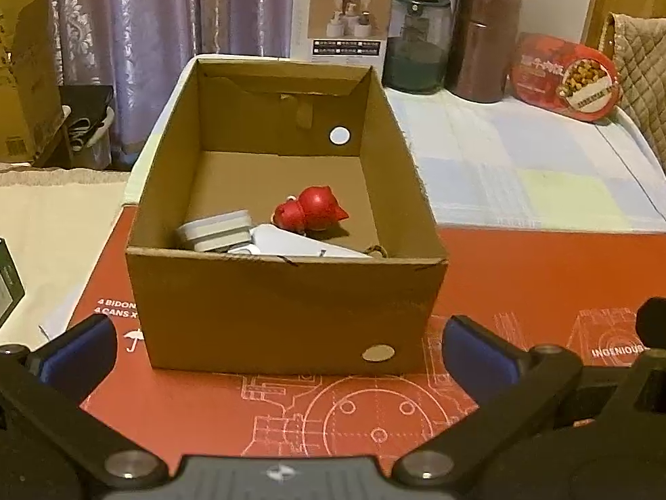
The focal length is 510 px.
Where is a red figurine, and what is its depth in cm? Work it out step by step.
Location: (313, 210)
Edge pixels: (280, 228), (335, 198)
Size in the image = √((335 − 280)² + (228 − 198)²) = 63 px
Physical size ≈ 6.4 cm
Depth = focal length × physical size / size in the image = 510 × 6.4 / 63 = 51.8 cm
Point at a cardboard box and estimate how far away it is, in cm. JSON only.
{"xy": [250, 131], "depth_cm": 63.3}
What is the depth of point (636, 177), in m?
0.653
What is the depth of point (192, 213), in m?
0.552
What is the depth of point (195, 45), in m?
1.724
